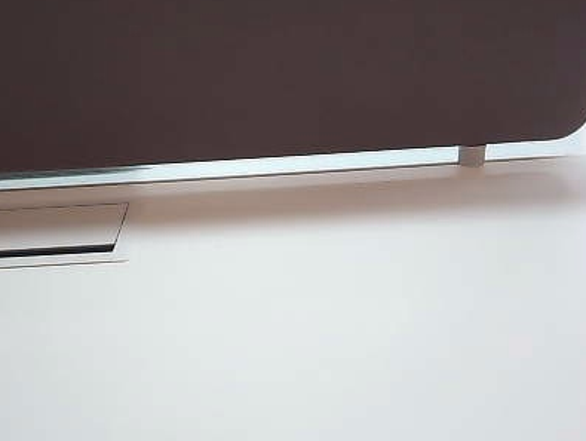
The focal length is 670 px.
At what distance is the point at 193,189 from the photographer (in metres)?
0.623

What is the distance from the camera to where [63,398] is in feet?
1.187

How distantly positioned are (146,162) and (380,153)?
23.6 cm

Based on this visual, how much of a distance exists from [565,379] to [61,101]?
45.0 centimetres

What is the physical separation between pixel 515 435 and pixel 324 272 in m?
0.181

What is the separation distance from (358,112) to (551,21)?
6.89 inches

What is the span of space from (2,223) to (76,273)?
126mm

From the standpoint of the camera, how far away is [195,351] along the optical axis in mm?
400

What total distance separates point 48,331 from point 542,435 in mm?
289

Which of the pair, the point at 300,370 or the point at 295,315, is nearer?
the point at 300,370

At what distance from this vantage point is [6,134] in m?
0.595

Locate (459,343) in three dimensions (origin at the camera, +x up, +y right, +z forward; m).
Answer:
(-0.072, 0.097, 0.407)

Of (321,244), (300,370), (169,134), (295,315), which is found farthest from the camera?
(169,134)

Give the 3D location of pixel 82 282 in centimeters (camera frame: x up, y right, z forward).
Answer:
(-4.5, -15.1, 47.4)

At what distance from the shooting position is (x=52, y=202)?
601 millimetres

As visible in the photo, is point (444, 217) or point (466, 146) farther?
point (466, 146)

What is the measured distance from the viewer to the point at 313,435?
1.105 feet

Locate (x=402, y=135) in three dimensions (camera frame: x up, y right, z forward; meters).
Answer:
(0.078, 0.101, 0.639)

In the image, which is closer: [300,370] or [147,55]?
[300,370]

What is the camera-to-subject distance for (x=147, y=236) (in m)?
0.539

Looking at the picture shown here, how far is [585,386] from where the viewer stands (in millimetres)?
372

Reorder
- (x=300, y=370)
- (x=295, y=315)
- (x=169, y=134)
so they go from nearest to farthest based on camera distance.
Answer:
(x=300, y=370) → (x=295, y=315) → (x=169, y=134)

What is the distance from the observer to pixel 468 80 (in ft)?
2.026
